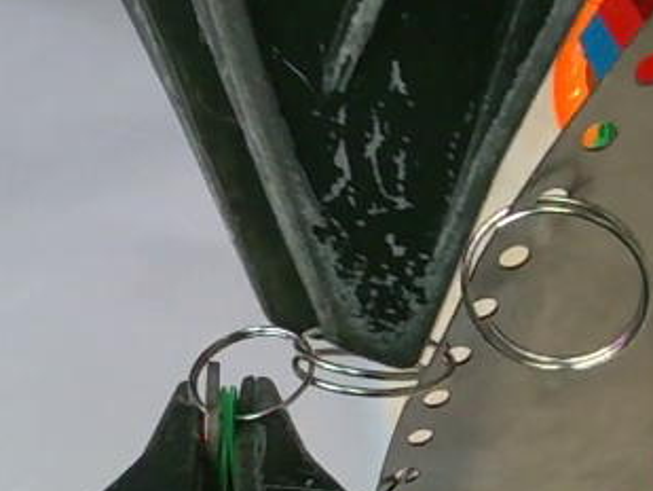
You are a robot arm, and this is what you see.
Prompt: Could you check which is nearer to the camera, the point at (9, 265) or the point at (489, 79)?
Response: the point at (489, 79)

Prompt: Let me know the depth of the point at (43, 189). Roughly is fine.
Response: 814 mm

Prompt: Range to the point at (455, 17)? Roughly is fine.
Response: 119 mm

Prompt: Say how far the point at (455, 17) is from the point at (9, 265). Roughly is fine.
Response: 718 mm

Prompt: The point at (417, 331) — depth? Roughly is fine.
Response: 123 mm

